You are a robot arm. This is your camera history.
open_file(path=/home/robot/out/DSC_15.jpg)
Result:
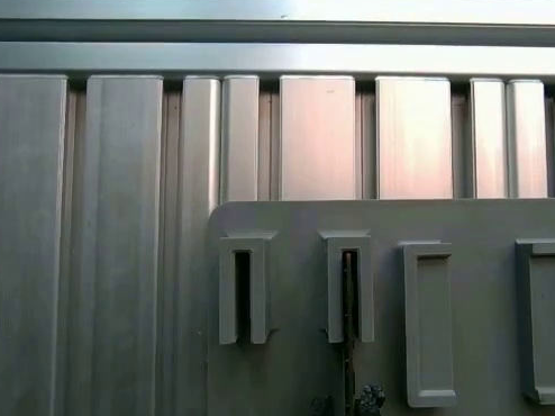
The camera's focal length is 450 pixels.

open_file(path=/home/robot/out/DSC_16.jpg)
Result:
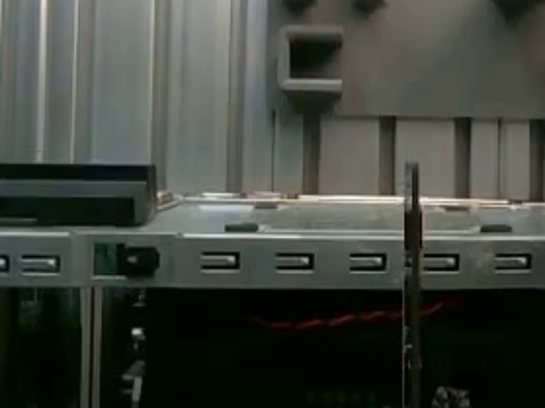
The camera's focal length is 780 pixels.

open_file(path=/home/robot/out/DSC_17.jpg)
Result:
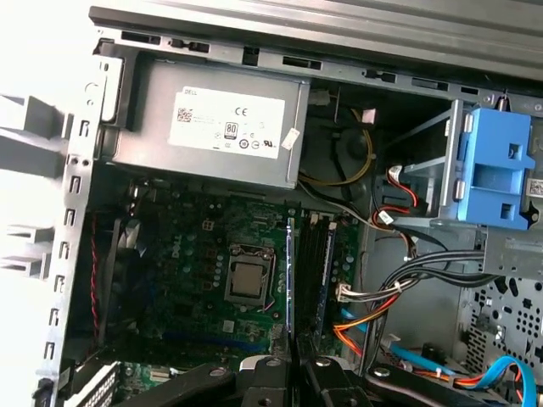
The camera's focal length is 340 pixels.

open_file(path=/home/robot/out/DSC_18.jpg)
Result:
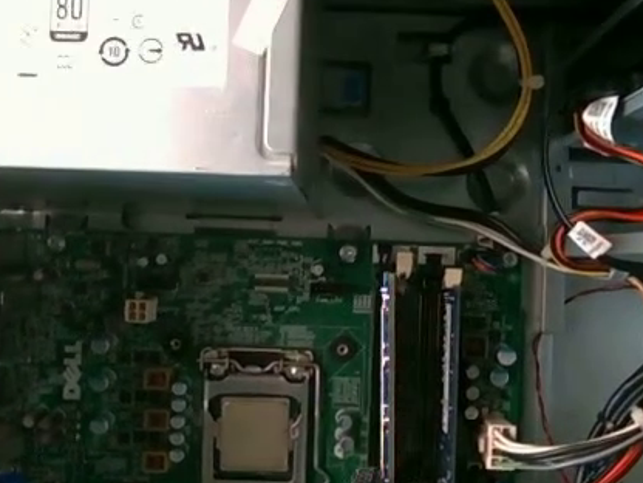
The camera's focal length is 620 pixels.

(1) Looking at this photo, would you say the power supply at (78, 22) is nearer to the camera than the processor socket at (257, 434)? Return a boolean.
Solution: True
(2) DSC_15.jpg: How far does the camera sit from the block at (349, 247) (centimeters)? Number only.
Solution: 15.3
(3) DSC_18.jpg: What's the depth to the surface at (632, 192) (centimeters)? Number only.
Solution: 27.6
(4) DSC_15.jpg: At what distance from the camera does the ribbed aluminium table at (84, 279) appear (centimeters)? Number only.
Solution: 18.0
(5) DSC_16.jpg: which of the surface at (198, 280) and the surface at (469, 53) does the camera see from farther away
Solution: surface at (469, 53)
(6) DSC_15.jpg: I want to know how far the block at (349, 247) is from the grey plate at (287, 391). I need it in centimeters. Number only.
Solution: 6.2
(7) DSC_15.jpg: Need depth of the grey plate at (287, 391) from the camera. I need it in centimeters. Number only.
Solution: 16.8
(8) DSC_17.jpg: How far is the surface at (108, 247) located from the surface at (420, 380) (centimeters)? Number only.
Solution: 21.2
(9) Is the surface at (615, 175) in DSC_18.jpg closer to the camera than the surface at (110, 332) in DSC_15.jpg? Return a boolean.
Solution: False
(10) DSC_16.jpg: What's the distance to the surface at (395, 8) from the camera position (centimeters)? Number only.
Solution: 39.0
